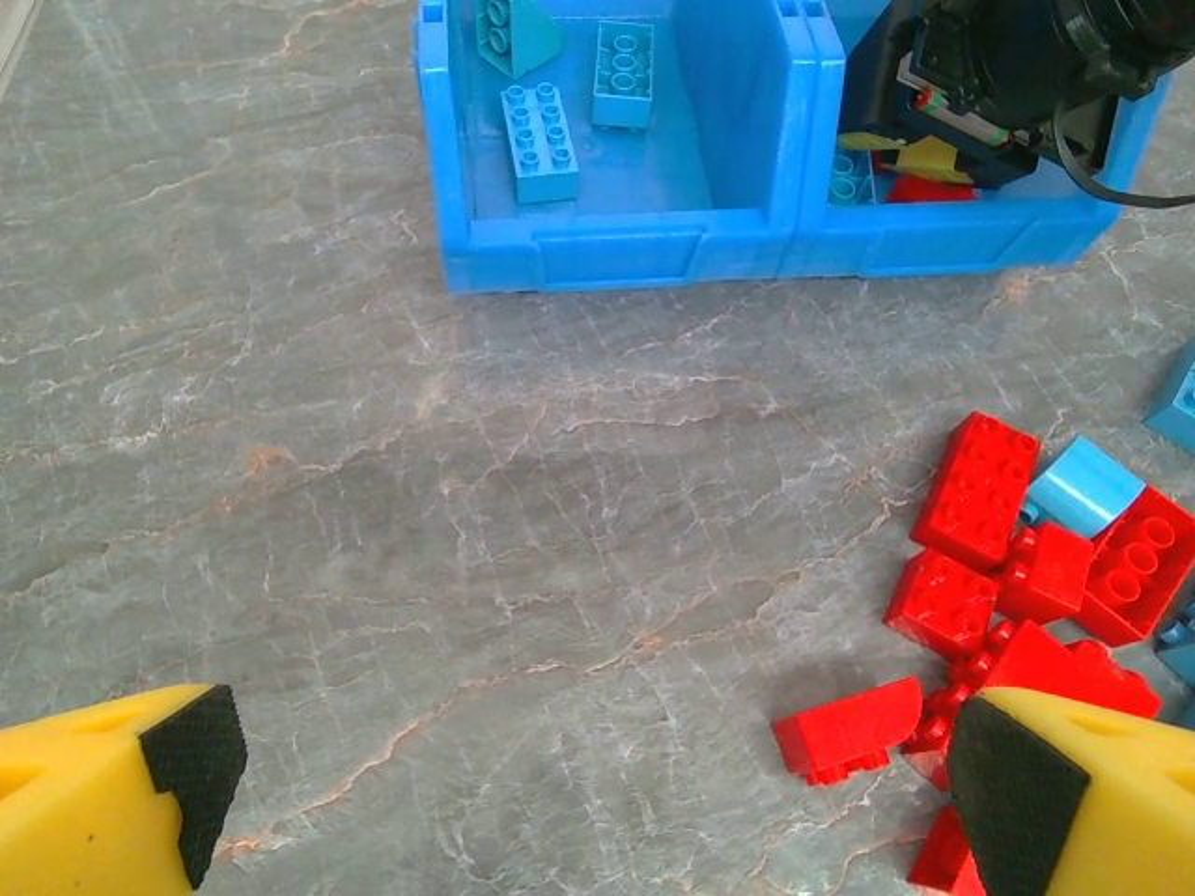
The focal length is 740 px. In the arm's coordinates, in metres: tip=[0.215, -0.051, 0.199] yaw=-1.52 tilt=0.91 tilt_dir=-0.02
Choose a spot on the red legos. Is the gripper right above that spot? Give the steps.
Red legos: at (990, 486)
Going straight down, the gripper lands at: (557, 780)
Gap right in the image: about 0.179 m
Gap up in the image: about 0.112 m
Image right, in the arm's axes = (cos(yaw), sin(yaw)) = (cos(-1.52), sin(-1.52)) = (0.051, -0.999)
Image up, in the arm's axes = (-sin(yaw), cos(yaw)) = (0.999, 0.051)
Move = gap right * image right + gap up * image up = 0.179 * (0.051, -0.999) + 0.112 * (0.999, 0.051) = (0.121, -0.173) m
Target = tip + move = (0.215, -0.051) + (0.121, -0.173) = (0.336, -0.224) m
Distance to move = sqrt(0.121^2 + (-0.173)^2) = 0.211 m
Lined up (within 0.02 m)? 0.211 >= 0.02, so no
